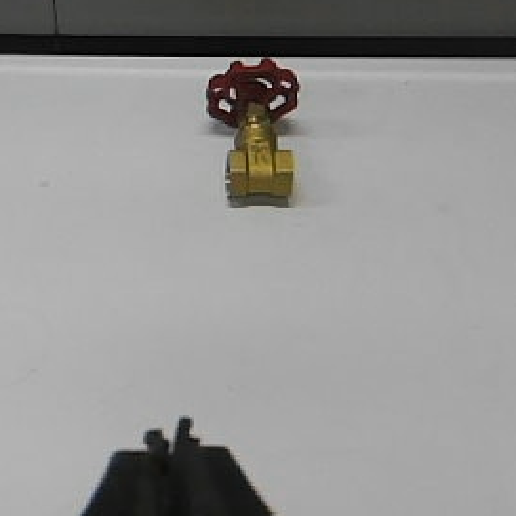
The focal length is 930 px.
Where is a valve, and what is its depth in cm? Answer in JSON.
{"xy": [246, 96], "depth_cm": 50.5}
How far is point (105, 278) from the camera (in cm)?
45.6
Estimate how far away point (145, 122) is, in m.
0.534
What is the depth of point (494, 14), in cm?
56.6
